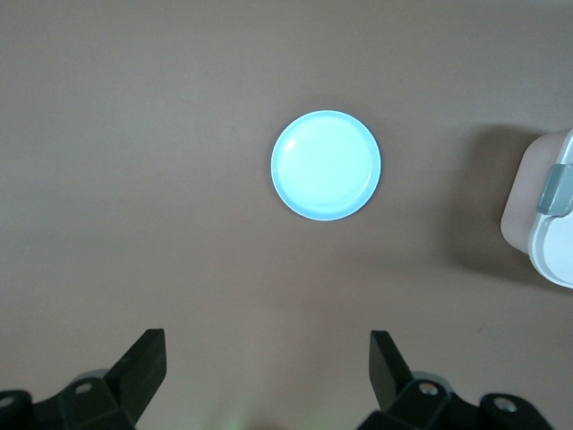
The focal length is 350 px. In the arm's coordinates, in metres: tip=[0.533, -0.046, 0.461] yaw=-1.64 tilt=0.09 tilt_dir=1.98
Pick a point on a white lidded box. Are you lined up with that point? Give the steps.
White lidded box: at (537, 219)
Spot straight below the gripper: (304, 220)
Offset right in the image ~ 0.313 m
Offset up in the image ~ 0.019 m
Image right, in the arm's axes = (cos(yaw), sin(yaw)) = (cos(-1.64), sin(-1.64)) = (-0.069, -0.998)
Image up, in the arm's axes = (-sin(yaw), cos(yaw)) = (0.998, -0.069)
Move = offset right * image right + offset up * image up = 0.313 * (-0.069, -0.998) + 0.019 * (0.998, -0.069) = (-0.003, -0.314) m
Goal = tip + move = (0.533, -0.046) + (-0.003, -0.314) = (0.530, -0.360) m
Length of the move = sqrt((-0.003)**2 + (-0.314)**2) = 0.314 m
Lined up (within 0.02 m)? 0.314 >= 0.02, so no
